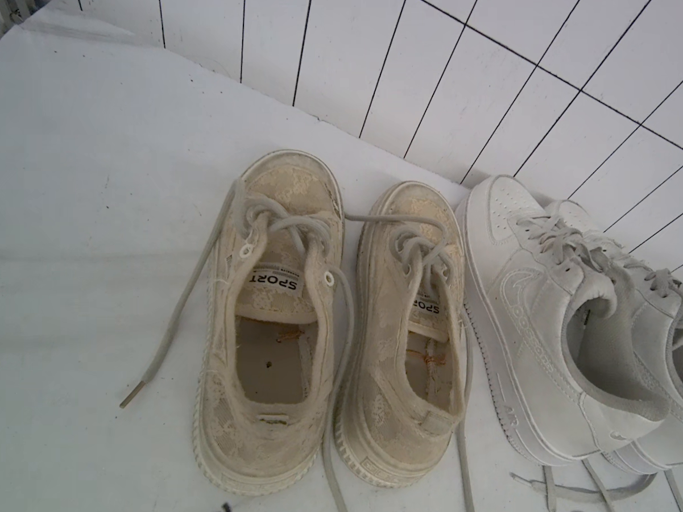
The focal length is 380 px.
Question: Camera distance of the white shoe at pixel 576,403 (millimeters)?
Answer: about 265 millimeters

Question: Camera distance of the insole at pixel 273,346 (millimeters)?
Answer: about 261 millimeters

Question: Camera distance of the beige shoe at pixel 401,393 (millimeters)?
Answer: about 219 millimeters

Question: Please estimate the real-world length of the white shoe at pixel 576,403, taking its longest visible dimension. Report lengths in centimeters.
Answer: about 26.3 centimeters

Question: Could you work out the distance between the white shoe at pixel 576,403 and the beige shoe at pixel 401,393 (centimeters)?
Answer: about 13.2 centimeters

